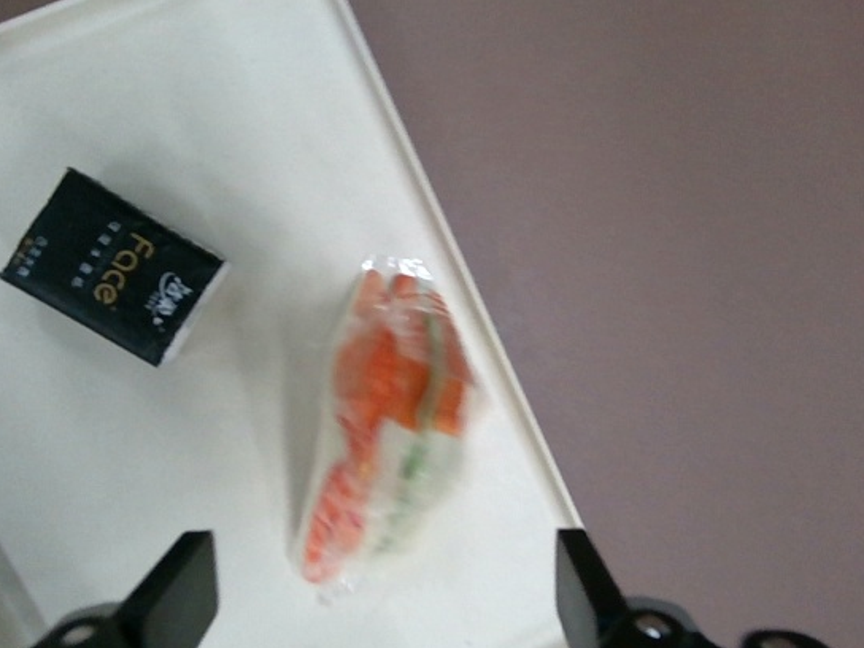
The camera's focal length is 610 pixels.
How far ahead of your fingertips is the sandwich near (389,421), counting only the way the gripper faces?
[A] 4.6 cm
[B] 10.1 cm
[A]
Tell me how to nudge the arm so it's aiming right at the tray near (231,154).
[A] left 8.3 cm, then down 11.6 cm
[B] right 8.3 cm, then up 11.6 cm
[C] left 8.3 cm, then up 11.6 cm
[D] right 8.3 cm, then down 11.6 cm
[C]
If we only count the gripper's forward direction, how far is the tray near (231,154) from the fingertips?
[A] 9.9 cm
[B] 14.4 cm
[B]
